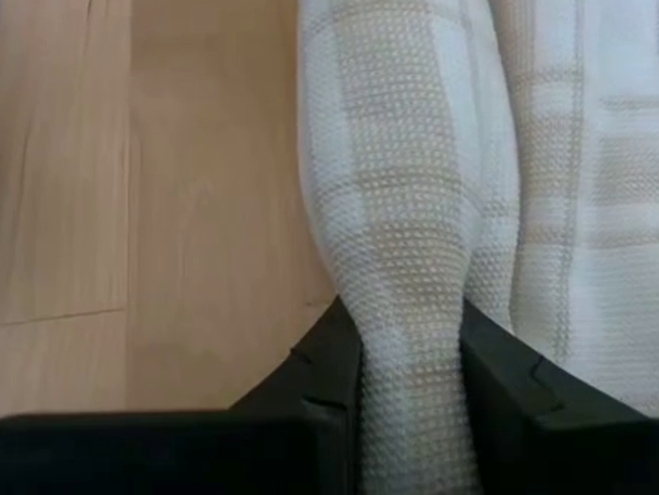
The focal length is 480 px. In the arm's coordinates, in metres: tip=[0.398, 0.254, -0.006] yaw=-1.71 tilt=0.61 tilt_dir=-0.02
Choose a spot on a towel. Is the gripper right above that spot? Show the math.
Towel: pixel (582, 183)
Spot straight below the gripper: (407, 311)
Gap right in the picture ≈ 0.041 m
Gap up in the picture ≈ 0.030 m
Picture right, in the arm's axes = (cos(yaw), sin(yaw)) = (cos(-1.71), sin(-1.71)) = (-0.139, -0.990)
Picture up, in the arm's axes = (-sin(yaw), cos(yaw)) = (0.990, -0.139)
Move = gap right * picture right + gap up * picture up = 0.041 * (-0.139, -0.990) + 0.030 * (0.990, -0.139) = (0.024, -0.045) m
Target = tip + move = (0.398, 0.254) + (0.024, -0.045) = (0.422, 0.209) m
Distance to move = sqrt(0.024^2 + (-0.045)^2) = 0.051 m
Lined up (within 0.02 m)? 0.051 >= 0.02, so no
